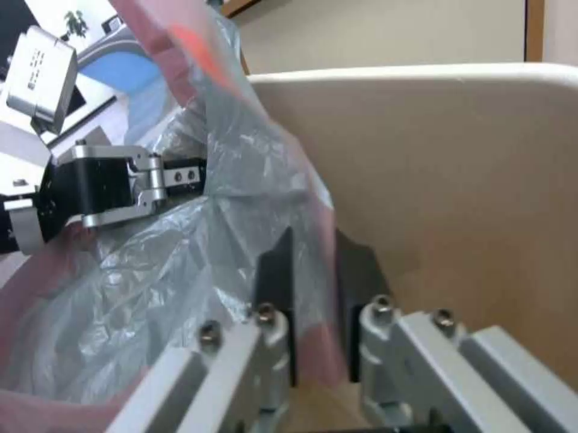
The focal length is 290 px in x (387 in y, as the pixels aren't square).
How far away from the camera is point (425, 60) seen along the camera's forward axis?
36.4 centimetres

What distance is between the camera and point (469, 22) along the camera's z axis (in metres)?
0.32

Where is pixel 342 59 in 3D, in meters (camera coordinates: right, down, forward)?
(0.077, -0.170, 0.417)

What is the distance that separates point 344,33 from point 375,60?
0.163 ft

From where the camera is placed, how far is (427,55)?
36.0cm

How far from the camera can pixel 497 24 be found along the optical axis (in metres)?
0.31

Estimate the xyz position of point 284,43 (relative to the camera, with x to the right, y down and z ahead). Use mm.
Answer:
(-7, -201, 448)

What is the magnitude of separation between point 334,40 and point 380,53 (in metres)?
0.07

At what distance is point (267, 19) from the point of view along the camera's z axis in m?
0.44

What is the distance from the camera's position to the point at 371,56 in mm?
395

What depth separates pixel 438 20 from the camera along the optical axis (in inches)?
13.18

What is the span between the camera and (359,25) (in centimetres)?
38.0

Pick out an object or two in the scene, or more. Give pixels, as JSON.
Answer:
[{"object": "can", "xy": [457, 198]}]
